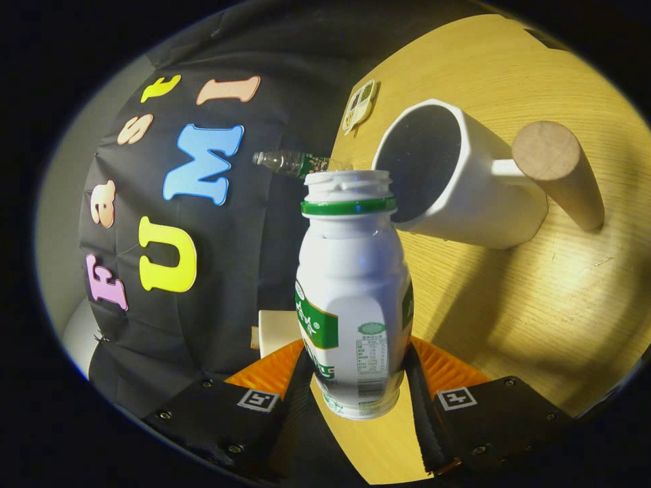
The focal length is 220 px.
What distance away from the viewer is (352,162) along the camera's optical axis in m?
0.48

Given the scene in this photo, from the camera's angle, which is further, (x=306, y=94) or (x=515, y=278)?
(x=306, y=94)

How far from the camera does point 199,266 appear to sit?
0.73 meters

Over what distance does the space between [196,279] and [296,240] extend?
42.4cm

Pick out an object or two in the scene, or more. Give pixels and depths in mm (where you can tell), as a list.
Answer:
- small cream block [278,329]: 489 mm
- white plastic juice bottle [352,298]: 81 mm
- round wooden handle [559,169]
- divided tray [359,105]: 452 mm
- white cup [464,183]: 70 mm
- clear plastic bottle [291,163]

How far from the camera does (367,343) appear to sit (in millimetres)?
86

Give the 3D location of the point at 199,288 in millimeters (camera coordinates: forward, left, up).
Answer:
(735, 491, -183)

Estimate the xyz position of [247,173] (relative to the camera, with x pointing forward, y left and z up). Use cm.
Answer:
(72.4, 28.4, 28.3)

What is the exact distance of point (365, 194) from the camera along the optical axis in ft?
0.26

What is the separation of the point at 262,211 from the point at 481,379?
0.78 meters

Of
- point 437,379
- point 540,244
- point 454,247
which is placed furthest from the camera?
point 454,247

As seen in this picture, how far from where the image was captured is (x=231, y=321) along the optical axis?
784 mm

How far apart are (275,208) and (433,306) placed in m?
0.68

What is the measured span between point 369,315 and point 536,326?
0.416 feet

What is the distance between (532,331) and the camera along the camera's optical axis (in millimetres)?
89

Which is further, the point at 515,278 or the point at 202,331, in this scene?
the point at 202,331

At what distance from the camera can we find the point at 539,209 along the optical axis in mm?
86

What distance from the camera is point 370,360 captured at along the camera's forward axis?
8.9 centimetres
